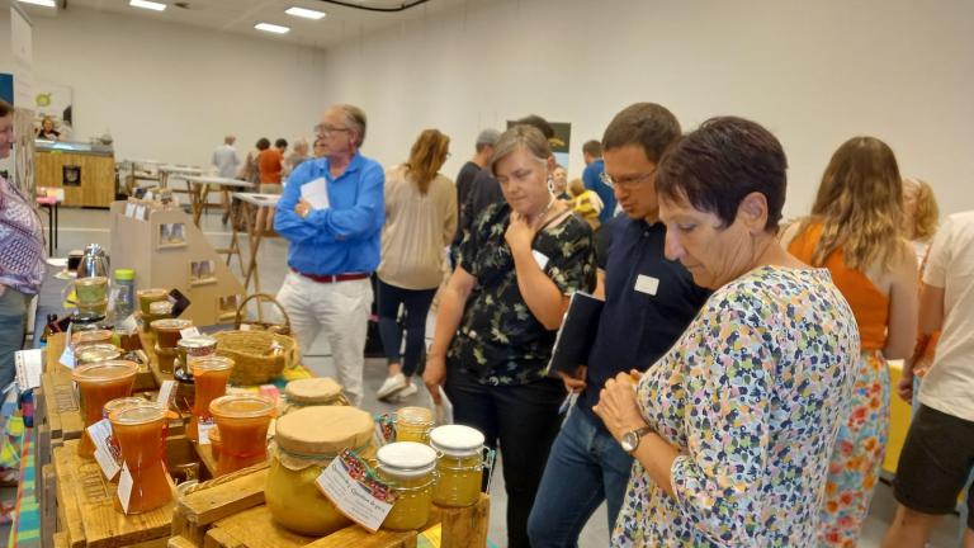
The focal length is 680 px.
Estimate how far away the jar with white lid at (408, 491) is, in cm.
88.1
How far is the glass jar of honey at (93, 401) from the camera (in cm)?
135.1
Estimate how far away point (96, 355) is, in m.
1.576
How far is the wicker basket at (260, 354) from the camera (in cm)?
177.2
